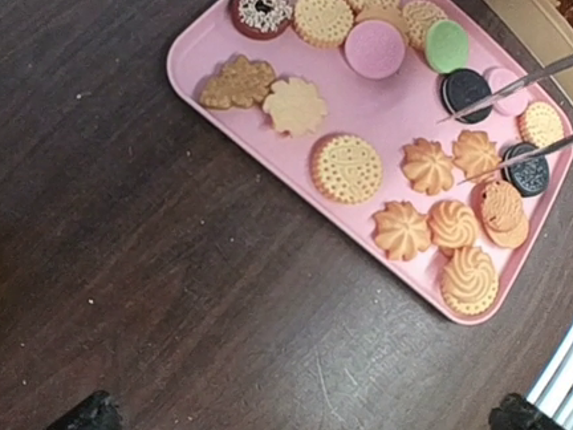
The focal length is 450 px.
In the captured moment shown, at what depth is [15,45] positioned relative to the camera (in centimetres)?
27.8

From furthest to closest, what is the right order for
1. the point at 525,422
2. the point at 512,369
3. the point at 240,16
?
the point at 512,369, the point at 240,16, the point at 525,422

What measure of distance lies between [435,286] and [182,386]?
19.0 centimetres

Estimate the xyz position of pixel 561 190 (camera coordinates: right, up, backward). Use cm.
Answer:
(24.8, 2.0, -35.1)

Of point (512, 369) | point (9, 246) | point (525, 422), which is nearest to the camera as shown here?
point (525, 422)

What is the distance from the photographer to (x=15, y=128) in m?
0.273

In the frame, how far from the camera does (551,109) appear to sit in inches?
13.54

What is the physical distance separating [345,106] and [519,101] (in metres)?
0.160

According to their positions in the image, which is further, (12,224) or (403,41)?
(403,41)

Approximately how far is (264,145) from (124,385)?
0.186m

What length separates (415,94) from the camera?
32.9 centimetres

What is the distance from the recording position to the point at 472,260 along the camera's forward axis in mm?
297

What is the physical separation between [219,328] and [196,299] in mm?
24

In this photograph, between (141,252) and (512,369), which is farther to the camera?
(512,369)

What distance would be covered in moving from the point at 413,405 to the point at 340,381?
0.202 ft

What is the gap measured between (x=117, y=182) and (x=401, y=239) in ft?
0.643

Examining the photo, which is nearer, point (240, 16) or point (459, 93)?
point (240, 16)

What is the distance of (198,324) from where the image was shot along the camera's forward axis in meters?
0.281

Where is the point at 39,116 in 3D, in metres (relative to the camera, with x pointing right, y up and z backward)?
(-0.174, 0.067, -0.277)

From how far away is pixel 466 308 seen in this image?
12.10 inches

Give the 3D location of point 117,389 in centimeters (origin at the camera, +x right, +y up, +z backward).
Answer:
(-11.1, -11.5, -26.5)

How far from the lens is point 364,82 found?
320 millimetres

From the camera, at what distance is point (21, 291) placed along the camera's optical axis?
26.1cm
